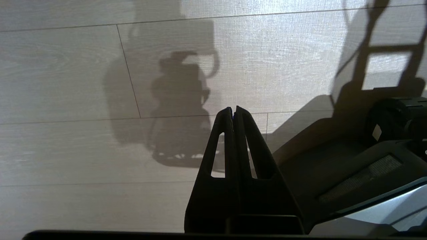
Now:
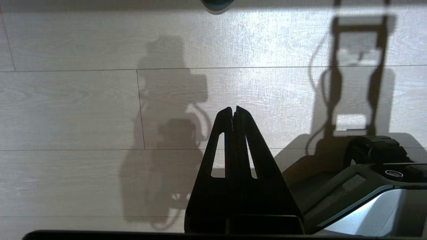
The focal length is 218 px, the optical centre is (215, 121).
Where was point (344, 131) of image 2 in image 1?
[370, 90]
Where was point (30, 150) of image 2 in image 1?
[17, 124]
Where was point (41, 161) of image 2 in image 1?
[32, 134]
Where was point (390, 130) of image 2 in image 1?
[425, 88]
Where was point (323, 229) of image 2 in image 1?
[343, 216]
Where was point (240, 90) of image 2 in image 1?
[247, 45]
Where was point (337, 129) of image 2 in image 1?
[363, 88]
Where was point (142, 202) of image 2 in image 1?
[145, 170]
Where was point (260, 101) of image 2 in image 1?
[272, 57]
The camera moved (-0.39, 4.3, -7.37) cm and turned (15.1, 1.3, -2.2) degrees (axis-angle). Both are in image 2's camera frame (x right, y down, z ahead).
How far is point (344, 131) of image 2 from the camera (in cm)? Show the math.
Match in image 1: (370, 90)
Lens distortion: small
Corrected for the turn = (370, 90) rotated by (-15.1, -1.3, 2.2) degrees = (363, 154)
Parallax in y = 154 - 131 = 23 px
Pixels from centre = 154 - 121 = 33 px
Depth = (focal length · move down - pixels from centre · move ahead) / parallax = (218 · 4.3 - 33 · (-7.37)) / 23 = (937.4 - (-243.21)) / 23 = 1180.61 / 23 = 51.3 cm
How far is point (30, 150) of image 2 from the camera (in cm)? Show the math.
Match in image 1: (17, 124)
Lens distortion: small
Corrected for the turn = (17, 124) rotated by (-15.1, -1.3, 2.2) degrees = (-1, 175)
Parallax in x = -1 - 30 = -31 px
Pixels from centre = -1 - 215 = -216 px
Depth = (focal length · move right - pixels from centre · move ahead) / parallax = (218 · (-0.39) - (-216) · (-7.37)) / (-31) = (-85.02 - 1591.92) / (-31) = -1676.94 / (-31) = 54.1 cm
